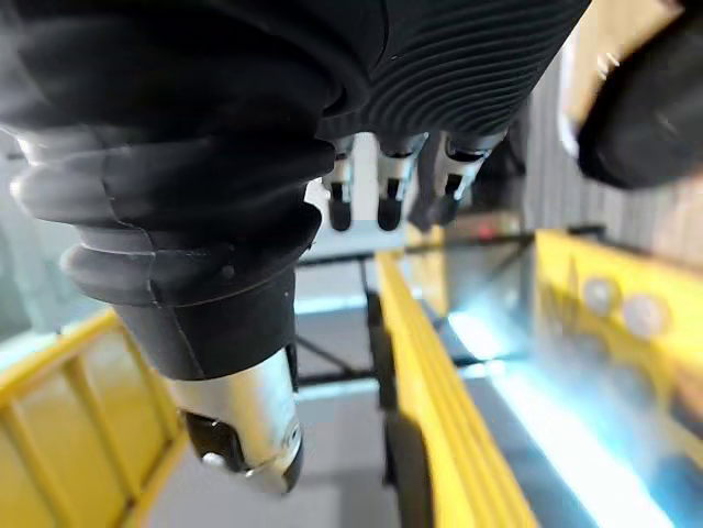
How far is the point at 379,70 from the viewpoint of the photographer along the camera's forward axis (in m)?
0.07

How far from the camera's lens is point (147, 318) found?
67 mm

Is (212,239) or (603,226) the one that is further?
(603,226)

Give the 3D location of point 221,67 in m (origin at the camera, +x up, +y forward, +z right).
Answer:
(0.027, 0.043, -0.016)

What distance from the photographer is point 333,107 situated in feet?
0.22

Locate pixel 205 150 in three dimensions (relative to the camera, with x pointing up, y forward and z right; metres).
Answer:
(0.019, 0.050, -0.021)

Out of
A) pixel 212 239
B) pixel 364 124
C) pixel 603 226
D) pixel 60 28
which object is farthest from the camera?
pixel 603 226

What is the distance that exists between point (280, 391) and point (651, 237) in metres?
1.03

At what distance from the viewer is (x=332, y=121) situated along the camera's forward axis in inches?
3.20

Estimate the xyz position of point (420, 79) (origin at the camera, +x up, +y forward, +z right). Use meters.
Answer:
(0.041, 0.070, 0.016)

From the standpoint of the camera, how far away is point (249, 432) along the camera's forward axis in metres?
0.09

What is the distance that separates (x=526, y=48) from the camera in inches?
2.63

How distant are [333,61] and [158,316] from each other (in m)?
0.06

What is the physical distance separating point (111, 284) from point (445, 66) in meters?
0.08

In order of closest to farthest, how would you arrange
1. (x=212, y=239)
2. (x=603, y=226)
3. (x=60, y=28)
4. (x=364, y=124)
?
(x=60, y=28) < (x=212, y=239) < (x=364, y=124) < (x=603, y=226)

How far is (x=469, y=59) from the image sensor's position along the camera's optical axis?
0.07 meters

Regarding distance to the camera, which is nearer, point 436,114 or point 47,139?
point 47,139

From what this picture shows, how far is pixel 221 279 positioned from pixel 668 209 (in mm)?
1019

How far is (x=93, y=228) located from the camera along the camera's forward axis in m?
0.06

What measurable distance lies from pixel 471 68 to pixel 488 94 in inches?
0.41

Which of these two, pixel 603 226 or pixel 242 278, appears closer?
pixel 242 278

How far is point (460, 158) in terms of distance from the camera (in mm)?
127

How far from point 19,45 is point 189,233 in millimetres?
31
